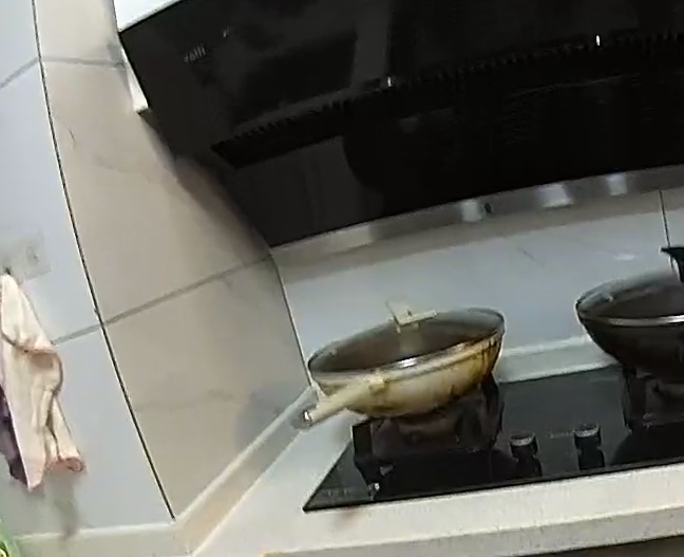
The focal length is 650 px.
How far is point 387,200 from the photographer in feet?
4.014

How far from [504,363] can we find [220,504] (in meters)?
0.616

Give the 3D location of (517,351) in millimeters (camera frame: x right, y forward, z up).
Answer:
(352, 1278, -143)

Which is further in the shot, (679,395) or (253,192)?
(253,192)

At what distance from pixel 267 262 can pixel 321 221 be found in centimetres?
17.1

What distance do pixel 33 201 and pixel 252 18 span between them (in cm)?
40.6

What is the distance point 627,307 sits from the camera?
86.3 cm

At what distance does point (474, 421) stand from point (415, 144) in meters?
0.492

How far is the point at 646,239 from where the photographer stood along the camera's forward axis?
116.5 cm

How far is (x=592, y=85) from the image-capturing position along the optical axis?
1002 millimetres

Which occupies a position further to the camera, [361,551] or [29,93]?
[29,93]

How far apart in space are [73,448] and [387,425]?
20.64 inches

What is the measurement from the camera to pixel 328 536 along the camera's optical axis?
2.751 ft

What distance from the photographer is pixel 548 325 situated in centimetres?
125.6

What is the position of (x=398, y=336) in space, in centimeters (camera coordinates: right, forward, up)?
(8.8, 102.1, -9.1)

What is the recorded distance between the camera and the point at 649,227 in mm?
1160

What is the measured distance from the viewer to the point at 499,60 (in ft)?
3.097

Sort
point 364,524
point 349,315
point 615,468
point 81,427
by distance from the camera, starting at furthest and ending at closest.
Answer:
point 349,315 → point 81,427 → point 364,524 → point 615,468

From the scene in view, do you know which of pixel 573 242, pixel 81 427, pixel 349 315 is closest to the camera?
pixel 81 427

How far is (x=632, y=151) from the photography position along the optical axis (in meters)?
1.065

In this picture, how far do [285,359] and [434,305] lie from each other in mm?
327

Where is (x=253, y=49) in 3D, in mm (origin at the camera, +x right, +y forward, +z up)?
(-144, 961, 354)

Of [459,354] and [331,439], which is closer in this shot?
[459,354]
